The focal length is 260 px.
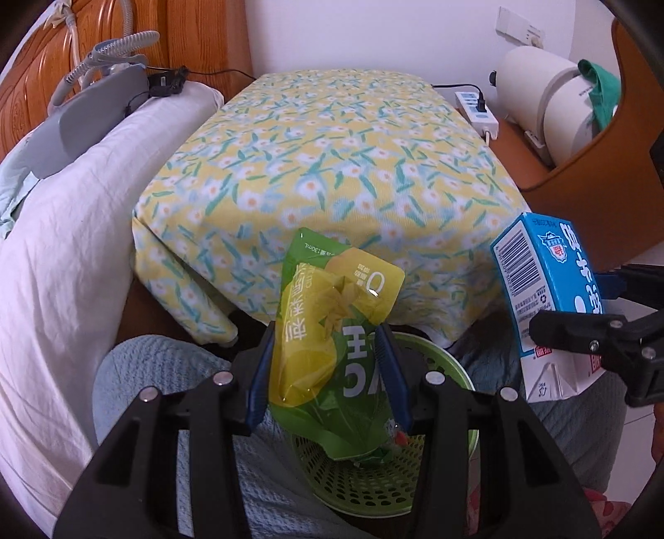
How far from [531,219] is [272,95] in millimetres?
413

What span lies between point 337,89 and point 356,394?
0.452 m

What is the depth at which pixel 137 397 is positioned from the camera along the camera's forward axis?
0.057m

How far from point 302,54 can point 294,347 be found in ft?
2.216

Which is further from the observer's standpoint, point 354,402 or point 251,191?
point 251,191

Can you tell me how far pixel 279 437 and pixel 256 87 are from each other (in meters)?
0.550

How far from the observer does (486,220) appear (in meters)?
0.186

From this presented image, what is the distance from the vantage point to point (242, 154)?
227 mm

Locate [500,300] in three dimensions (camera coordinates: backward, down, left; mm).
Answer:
(-261, 37, -212)

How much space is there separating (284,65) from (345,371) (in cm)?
69.1

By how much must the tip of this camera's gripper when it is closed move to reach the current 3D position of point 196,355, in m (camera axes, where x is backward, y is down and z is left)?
(-0.050, 0.035, 0.106)

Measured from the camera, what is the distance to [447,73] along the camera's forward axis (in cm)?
46.6

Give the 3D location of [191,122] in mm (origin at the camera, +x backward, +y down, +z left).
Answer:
(-300, -223, 206)

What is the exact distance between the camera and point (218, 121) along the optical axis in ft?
0.958

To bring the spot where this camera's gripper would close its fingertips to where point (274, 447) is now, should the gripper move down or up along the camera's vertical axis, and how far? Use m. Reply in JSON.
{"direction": "down", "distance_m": 0.115}

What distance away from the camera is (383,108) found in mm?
307

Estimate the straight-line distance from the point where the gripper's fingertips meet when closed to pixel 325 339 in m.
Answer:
0.031

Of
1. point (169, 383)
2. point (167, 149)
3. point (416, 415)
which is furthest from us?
point (167, 149)

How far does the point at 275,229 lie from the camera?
8.12 inches

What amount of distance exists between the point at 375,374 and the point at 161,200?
230 millimetres

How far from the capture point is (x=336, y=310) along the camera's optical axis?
10.9 centimetres

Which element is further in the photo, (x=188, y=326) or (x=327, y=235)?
(x=188, y=326)

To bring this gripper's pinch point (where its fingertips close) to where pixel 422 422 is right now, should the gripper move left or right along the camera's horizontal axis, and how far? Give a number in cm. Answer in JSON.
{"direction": "right", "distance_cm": 2.8}

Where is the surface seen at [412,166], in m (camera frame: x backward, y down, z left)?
(-0.211, -0.095, -0.078)

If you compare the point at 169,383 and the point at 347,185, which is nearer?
the point at 169,383

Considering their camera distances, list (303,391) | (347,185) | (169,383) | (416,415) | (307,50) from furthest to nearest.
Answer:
(307,50), (347,185), (169,383), (303,391), (416,415)

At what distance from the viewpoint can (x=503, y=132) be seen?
386mm
